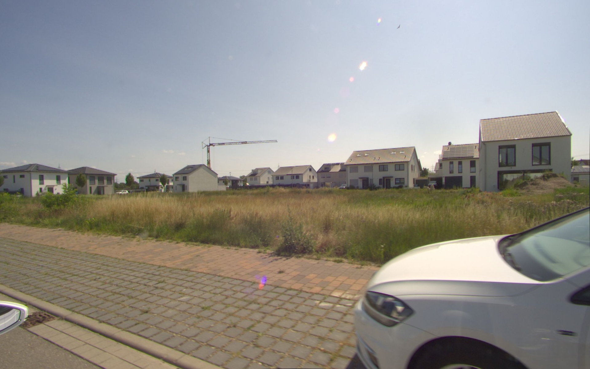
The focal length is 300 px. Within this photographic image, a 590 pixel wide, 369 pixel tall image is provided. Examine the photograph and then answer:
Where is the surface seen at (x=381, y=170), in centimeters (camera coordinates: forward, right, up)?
(7027, 2003, 447)

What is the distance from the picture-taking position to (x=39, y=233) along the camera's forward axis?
9.78 meters

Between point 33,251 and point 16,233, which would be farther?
point 16,233

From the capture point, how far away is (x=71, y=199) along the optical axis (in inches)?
577

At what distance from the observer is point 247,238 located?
287 inches

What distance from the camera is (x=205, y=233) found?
7.85m

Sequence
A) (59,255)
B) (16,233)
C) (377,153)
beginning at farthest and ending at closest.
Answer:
(377,153) > (16,233) > (59,255)

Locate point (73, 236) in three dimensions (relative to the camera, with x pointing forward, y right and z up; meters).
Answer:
(9.17, -6.73, -1.35)

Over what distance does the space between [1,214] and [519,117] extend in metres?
49.9

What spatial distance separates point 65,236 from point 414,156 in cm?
7044

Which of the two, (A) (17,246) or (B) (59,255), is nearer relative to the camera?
(B) (59,255)

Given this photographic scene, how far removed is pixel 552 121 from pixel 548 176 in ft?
43.4

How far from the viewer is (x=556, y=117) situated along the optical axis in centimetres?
3596

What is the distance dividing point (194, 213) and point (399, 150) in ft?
214

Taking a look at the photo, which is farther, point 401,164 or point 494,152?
point 401,164

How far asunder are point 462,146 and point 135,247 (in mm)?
68544

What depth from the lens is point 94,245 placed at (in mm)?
7685

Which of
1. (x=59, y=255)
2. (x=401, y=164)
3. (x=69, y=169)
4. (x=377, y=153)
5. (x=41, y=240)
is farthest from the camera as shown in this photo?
(x=69, y=169)

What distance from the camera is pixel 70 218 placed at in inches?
464

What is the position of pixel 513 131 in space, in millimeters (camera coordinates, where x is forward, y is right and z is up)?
(35888, 25961, 6754)

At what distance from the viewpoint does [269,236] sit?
24.2 feet

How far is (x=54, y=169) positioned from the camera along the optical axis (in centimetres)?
7510

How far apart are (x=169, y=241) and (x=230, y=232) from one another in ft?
5.51
